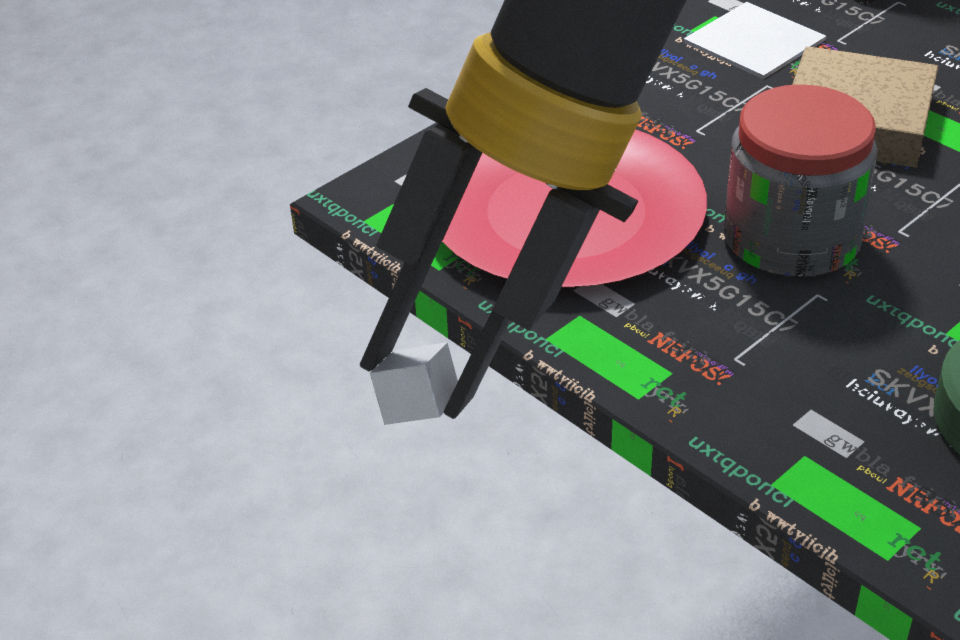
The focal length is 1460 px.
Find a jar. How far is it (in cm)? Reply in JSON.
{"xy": [800, 180], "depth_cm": 88.6}
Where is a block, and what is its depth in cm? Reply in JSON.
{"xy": [414, 383], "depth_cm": 55.5}
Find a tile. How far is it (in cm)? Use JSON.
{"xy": [754, 40], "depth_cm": 115.1}
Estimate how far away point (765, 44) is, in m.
1.146
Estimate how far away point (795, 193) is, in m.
0.890
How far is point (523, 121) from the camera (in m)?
0.489
